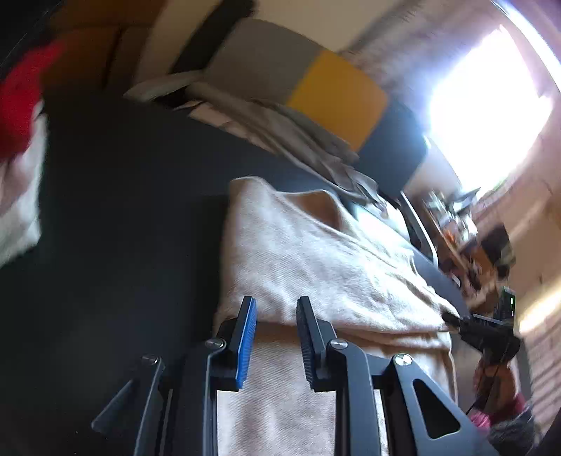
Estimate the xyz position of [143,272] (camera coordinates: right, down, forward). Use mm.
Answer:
(-103, 24, 145)

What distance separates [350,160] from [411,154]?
39.4 cm

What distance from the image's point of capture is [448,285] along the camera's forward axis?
58.5cm

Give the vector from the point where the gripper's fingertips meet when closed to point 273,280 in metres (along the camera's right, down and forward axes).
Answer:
(-0.002, -0.004, 0.043)

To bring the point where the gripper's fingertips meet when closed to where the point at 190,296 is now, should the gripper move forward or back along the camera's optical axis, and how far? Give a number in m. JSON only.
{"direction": "forward", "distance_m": 0.025}

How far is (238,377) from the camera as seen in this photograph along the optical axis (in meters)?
0.066

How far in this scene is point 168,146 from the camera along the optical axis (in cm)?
25.2

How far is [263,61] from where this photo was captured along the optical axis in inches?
25.46

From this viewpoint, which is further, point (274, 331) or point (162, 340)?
point (274, 331)

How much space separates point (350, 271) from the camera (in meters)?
0.232

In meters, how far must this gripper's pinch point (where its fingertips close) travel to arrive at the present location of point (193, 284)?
0.074

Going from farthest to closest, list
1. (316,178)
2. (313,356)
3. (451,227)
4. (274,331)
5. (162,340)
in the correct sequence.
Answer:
1. (451,227)
2. (316,178)
3. (274,331)
4. (162,340)
5. (313,356)

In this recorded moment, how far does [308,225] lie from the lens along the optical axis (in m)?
0.254

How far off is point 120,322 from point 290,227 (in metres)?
0.187

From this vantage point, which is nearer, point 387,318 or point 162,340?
point 162,340

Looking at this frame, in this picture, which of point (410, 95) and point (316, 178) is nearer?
point (316, 178)

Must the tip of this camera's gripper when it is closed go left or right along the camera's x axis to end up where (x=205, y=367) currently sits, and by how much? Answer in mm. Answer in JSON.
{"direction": "left", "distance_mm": 24}

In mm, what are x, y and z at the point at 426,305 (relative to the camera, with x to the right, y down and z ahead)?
(255, 108, 290)

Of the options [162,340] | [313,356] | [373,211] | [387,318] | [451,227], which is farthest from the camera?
[451,227]

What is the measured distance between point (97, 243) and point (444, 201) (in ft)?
6.052

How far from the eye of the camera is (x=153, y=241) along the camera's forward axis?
0.165m

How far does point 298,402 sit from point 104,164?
305 millimetres

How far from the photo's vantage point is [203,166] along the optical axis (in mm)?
262

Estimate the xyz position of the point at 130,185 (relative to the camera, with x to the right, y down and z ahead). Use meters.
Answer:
(-0.153, -0.059, 0.183)

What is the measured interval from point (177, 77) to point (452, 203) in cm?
192.7

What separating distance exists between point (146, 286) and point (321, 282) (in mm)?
154

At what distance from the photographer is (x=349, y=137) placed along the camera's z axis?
0.833 meters
